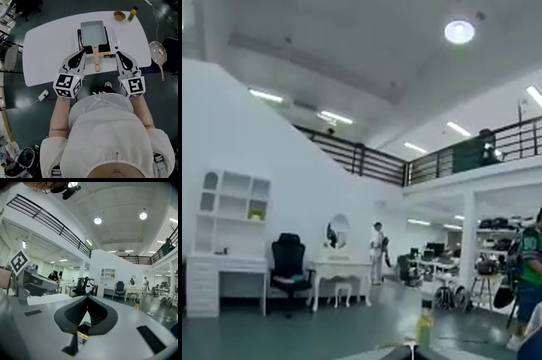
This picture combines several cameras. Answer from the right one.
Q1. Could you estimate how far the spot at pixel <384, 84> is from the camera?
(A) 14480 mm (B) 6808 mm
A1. (B) 6808 mm

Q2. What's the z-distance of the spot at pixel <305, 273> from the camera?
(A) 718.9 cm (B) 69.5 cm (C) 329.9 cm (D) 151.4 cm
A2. (C) 329.9 cm

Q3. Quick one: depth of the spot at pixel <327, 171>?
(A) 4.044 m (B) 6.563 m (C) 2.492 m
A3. (A) 4.044 m

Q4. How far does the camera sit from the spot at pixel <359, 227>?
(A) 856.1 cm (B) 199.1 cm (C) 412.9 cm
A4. (C) 412.9 cm

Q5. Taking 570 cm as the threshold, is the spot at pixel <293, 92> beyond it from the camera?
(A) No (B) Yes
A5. (B) Yes

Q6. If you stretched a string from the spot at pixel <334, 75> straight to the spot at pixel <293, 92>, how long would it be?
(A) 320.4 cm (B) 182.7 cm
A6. (B) 182.7 cm

